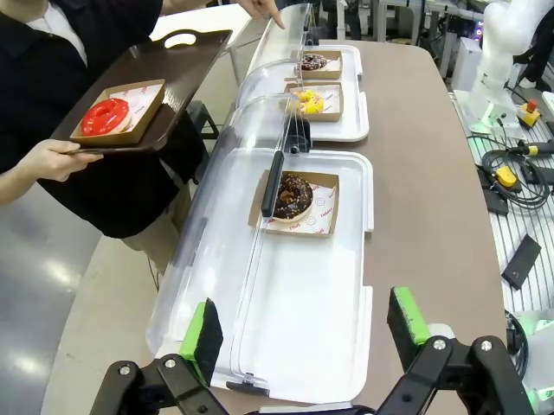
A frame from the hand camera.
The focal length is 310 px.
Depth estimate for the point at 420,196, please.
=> Roughly 56.2 cm
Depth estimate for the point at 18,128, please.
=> Roughly 39.3 cm
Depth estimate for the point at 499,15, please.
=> Roughly 58.4 cm
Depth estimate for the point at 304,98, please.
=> Roughly 71.3 cm
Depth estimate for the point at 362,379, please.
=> Roughly 37.3 cm
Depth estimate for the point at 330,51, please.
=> Roughly 85.5 cm
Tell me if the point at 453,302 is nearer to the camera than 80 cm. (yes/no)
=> Yes
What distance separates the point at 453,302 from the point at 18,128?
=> Roughly 78.4 cm
